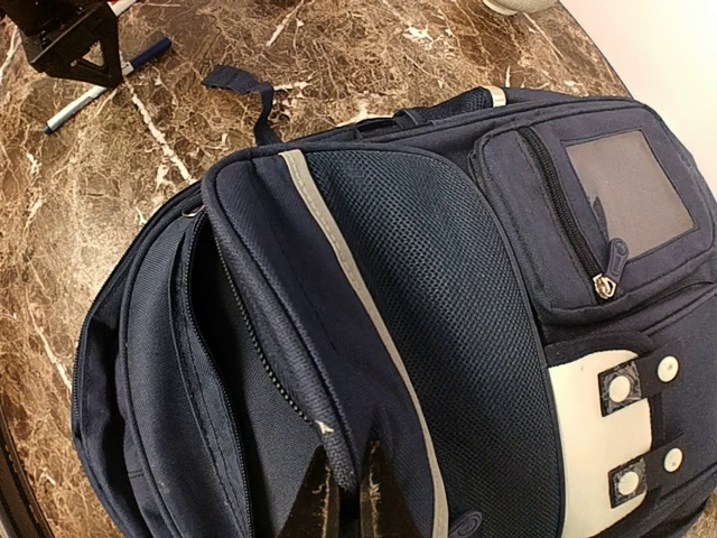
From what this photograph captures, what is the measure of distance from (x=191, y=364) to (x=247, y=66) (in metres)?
0.256

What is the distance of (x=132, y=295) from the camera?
0.159m

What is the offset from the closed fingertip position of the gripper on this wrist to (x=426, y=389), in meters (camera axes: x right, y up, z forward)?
(0.034, -0.001, 0.067)

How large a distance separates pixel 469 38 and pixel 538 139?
0.639ft

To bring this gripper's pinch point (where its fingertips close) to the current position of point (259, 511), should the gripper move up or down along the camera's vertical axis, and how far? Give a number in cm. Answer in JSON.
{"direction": "down", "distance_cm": 5.9}

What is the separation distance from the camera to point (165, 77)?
282 millimetres

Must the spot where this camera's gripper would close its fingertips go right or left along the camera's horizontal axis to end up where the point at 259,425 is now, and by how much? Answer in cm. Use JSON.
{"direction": "left", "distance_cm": 3.9}

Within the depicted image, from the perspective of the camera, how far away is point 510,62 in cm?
32.5

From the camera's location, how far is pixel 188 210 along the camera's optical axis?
0.551ft

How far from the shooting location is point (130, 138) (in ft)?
0.875

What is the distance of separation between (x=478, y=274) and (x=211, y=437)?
14.0 centimetres

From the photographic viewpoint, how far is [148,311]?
15.2cm

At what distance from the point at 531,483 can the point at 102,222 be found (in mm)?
326

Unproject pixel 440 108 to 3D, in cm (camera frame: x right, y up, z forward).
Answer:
(6.6, 11.5, 25.3)

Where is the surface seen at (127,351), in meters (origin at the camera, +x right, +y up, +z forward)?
(-0.102, -0.038, 0.155)

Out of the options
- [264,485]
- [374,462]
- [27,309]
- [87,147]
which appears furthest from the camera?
[87,147]

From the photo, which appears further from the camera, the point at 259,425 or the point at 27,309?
the point at 27,309

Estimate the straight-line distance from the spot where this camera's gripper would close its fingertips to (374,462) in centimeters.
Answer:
1.5

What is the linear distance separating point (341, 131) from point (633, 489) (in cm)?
29.6

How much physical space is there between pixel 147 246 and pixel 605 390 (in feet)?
0.784

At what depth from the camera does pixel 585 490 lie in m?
0.158

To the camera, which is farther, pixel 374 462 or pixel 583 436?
pixel 583 436

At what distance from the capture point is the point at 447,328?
162 millimetres

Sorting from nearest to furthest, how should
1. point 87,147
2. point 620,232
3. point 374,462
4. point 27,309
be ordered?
point 374,462, point 620,232, point 27,309, point 87,147

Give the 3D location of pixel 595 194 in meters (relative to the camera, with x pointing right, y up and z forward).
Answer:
(0.150, 0.045, 0.197)

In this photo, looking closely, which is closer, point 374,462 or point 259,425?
point 374,462

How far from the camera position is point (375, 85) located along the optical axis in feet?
0.978
